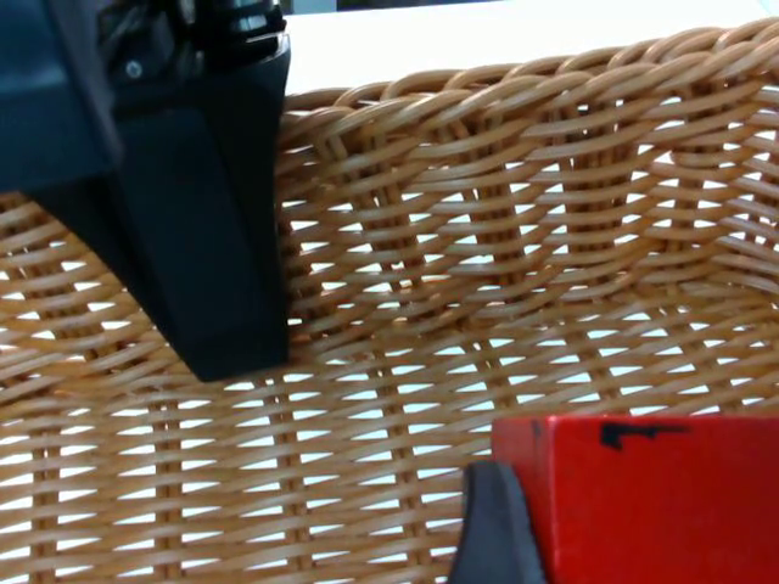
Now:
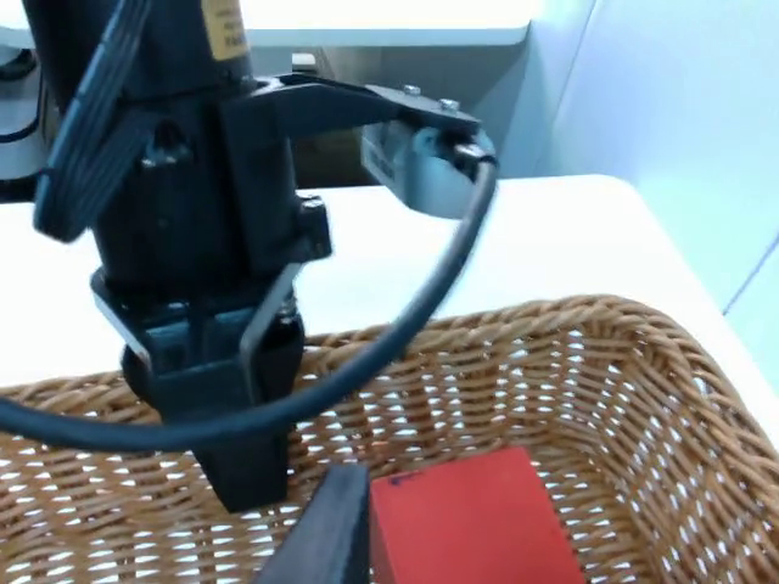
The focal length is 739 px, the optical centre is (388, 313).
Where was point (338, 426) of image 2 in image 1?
[368, 248]
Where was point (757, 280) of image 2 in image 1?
out of view
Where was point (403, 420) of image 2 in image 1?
[473, 240]
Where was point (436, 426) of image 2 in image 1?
[525, 251]
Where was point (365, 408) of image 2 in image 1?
[411, 218]
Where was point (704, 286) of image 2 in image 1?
out of view
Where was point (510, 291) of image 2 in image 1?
hidden
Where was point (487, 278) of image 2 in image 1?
hidden
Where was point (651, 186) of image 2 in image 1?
out of view
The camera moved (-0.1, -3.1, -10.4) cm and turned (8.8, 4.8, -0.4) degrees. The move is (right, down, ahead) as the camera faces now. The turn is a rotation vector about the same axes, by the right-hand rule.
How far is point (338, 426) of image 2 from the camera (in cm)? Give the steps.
In image 1: (368, 248)
Lens distortion: small
Without the rotation = (368, 248) rotated by (-8.8, -4.8, 0.4) degrees = (306, 361)
Shift in y = 361 - 426 = -65 px
Pixels from centre = 361 - 313 = 48 px
Depth = (focal length · move down - pixels from centre · move ahead) / shift = (739 · (-3.1) - 48 · (-10.4)) / (-65) = (-2290.9 - (-499.2)) / (-65) = -1791.7 / (-65) = 27.6 cm
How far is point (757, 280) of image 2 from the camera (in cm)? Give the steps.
In image 1: out of view, so can't triangulate
Depth ≈ 66.6 cm
